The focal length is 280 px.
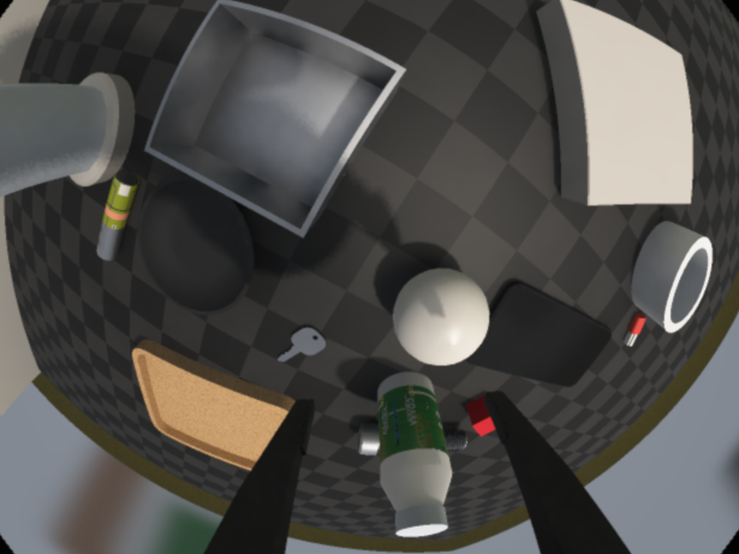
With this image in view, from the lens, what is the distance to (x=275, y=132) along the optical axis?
0.138 meters

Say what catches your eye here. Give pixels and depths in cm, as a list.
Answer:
- bottle (412,454): 14.3 cm
- phone (538,338): 19.1 cm
- battery (117,214): 13.8 cm
- box (607,115): 10.2 cm
- tray (270,111): 13.2 cm
- block (480,416): 21.2 cm

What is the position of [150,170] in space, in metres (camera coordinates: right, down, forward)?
(-0.153, -0.075, 0.144)

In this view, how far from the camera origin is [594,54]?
0.087m

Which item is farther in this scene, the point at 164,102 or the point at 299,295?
the point at 299,295

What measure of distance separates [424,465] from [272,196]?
0.172m

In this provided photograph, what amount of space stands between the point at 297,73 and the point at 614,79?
0.192 metres

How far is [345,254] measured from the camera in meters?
0.171

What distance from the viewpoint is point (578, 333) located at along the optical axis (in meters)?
0.191

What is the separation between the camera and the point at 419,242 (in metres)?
0.168

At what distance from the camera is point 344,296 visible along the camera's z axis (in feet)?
0.602

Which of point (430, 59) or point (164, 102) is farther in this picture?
point (430, 59)

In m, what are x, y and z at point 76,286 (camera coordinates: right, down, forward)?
(-0.317, 0.011, 0.182)

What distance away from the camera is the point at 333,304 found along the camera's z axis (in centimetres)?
18.6

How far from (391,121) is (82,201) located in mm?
269

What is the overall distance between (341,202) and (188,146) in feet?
0.337

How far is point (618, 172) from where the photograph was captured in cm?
11.6

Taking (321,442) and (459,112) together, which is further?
(321,442)
